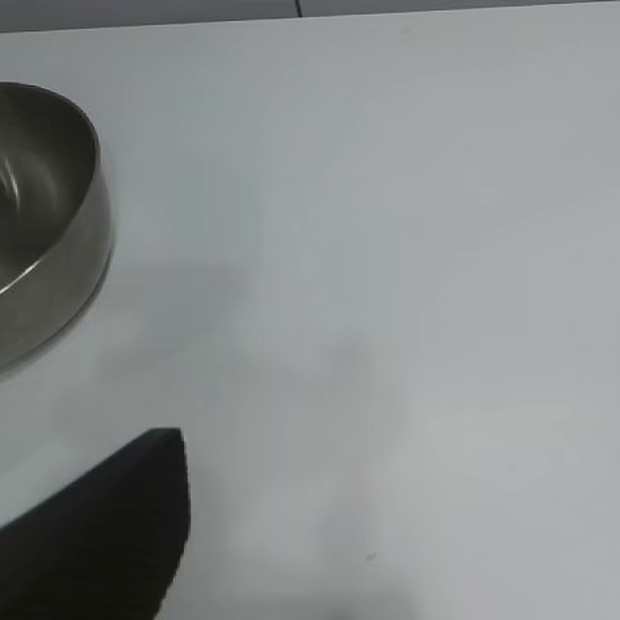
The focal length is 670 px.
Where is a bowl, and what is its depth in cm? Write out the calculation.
Location: (44, 206)
Endpoints: (44, 89), (44, 343)
Span in pixels = 343 − 89 = 254 px
Actual span ≈ 15.6 cm
Depth = focal length × actual span / span in pixels = 670 × 15.6 / 254 = 41.1 cm
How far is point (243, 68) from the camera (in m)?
0.563
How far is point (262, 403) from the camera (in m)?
0.363
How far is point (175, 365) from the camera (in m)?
0.379
